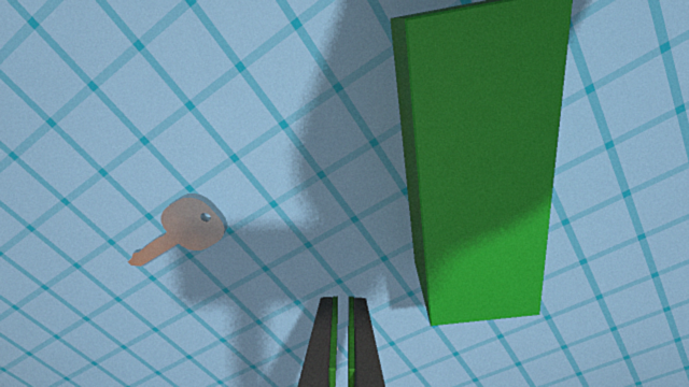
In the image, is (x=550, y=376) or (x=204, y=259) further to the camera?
(x=550, y=376)

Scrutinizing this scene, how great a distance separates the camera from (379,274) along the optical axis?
0.150m

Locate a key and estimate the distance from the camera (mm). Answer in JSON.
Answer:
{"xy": [185, 228], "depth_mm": 138}

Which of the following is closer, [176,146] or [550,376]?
[176,146]

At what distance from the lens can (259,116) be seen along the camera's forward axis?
121mm

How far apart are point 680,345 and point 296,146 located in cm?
20.0

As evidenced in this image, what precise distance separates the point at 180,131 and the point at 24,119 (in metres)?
0.055

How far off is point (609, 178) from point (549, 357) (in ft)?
0.312

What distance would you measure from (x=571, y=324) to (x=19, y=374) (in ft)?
0.914

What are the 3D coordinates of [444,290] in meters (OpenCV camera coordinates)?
(0.031, 0.030, 0.109)

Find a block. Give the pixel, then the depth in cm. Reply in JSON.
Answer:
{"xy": [481, 151], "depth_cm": 8.8}

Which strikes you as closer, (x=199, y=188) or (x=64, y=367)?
(x=199, y=188)

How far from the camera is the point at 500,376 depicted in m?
0.178

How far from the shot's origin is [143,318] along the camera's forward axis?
16.5cm

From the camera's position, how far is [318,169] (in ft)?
0.423

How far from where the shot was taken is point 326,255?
0.146 metres

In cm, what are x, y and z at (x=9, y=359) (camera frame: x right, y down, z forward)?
(-17.2, 8.5, 18.1)

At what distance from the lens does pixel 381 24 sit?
10.7 cm

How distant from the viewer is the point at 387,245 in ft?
0.471
